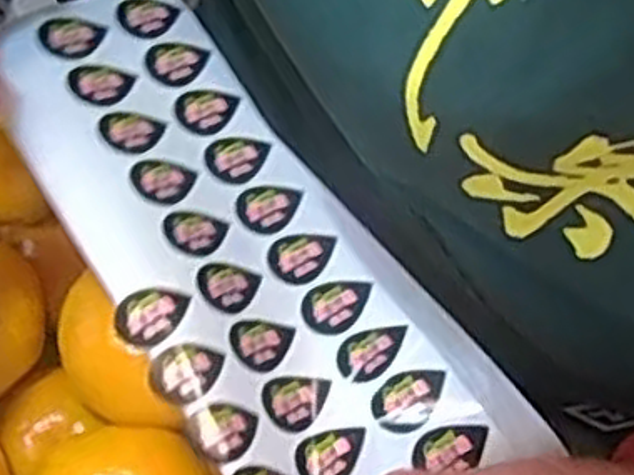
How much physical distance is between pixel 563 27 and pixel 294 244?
0.514 ft

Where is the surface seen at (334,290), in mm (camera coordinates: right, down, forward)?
(5, 17, 316)

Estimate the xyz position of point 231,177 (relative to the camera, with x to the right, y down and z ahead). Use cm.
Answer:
(-2.8, -1.9, 33.1)

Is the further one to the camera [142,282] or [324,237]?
[324,237]

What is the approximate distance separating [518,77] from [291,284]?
141 mm

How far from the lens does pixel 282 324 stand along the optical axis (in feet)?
1.013

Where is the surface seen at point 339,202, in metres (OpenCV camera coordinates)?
(0.007, -0.011, 0.333)

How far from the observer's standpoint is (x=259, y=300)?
310 mm

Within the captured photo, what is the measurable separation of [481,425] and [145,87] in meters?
0.153

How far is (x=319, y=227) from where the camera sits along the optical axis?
328 mm

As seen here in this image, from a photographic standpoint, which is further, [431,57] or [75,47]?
[75,47]

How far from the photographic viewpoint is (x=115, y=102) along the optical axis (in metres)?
0.330

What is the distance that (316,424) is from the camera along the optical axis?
0.293 metres

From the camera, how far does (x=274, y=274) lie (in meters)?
0.317

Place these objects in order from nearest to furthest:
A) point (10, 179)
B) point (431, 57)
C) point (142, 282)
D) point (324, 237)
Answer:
point (431, 57)
point (142, 282)
point (324, 237)
point (10, 179)

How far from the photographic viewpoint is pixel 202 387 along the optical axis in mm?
281

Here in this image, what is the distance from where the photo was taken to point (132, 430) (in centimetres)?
36.0

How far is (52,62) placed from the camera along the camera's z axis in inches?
12.99

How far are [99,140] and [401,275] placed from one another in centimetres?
10.2

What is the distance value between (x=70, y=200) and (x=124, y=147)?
0.025 metres

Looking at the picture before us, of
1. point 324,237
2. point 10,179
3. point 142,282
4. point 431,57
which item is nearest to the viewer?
point 431,57

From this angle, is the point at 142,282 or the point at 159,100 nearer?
the point at 142,282

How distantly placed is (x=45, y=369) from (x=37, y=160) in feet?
0.389
